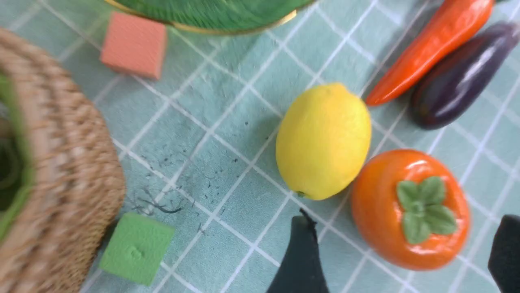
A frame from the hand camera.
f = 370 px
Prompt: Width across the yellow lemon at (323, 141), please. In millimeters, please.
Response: 64 mm

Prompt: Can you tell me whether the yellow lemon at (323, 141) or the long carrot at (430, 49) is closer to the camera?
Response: The yellow lemon

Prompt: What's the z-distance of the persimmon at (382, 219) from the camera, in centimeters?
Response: 24.8 cm

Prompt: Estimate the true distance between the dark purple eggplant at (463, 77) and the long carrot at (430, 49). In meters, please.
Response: 0.037 m

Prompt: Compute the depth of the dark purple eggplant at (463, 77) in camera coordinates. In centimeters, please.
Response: 30.1 cm

